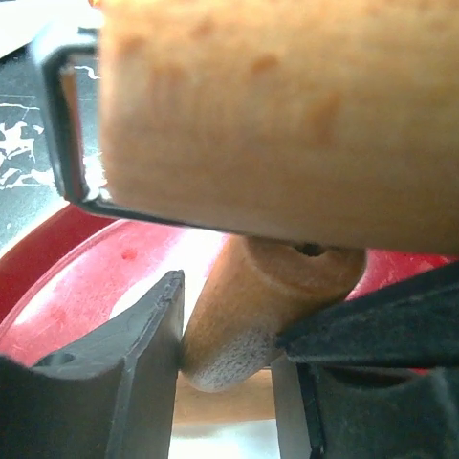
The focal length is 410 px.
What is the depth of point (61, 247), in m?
0.19
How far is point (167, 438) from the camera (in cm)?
11.2
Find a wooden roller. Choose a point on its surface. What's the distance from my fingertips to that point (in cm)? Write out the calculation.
Where the fingertips would meet: pixel (224, 283), depth ≈ 14.9 cm
Wooden roller: pixel (273, 281), depth ≈ 7.1 cm
Forward = object depth − fingertip depth = 7.1 − 14.9 = -7.8 cm
Right of the fingertips ≈ 1.0 cm
Down from the fingertips ≈ -1.0 cm
Distance = √(forward² + right² + down²) = √((-7.8)² + 1.0² + (-1.0)²) = 7.9 cm
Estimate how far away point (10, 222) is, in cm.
21.5
